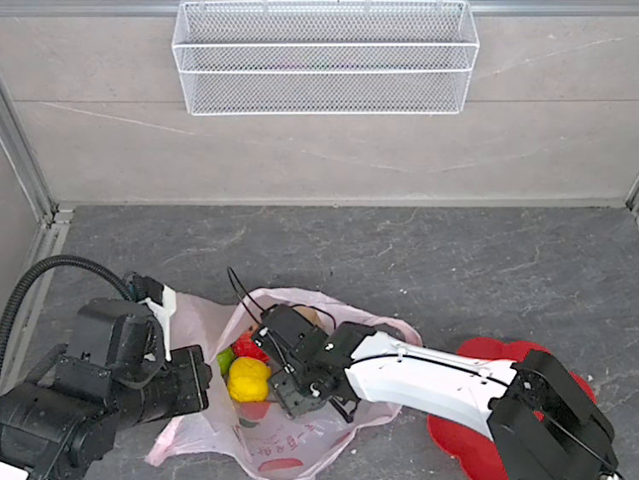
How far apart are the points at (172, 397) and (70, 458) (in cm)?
15.6
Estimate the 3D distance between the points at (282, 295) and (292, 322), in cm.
9.4
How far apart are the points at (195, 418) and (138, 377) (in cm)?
16.9
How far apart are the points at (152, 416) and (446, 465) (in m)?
0.482
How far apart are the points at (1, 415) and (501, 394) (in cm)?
40.9
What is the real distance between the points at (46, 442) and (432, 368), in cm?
34.6
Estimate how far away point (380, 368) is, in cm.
63.9
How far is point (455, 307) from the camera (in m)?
1.081
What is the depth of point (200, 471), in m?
0.899
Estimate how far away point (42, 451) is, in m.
0.457
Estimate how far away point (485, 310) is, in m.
1.076
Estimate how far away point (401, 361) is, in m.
0.631
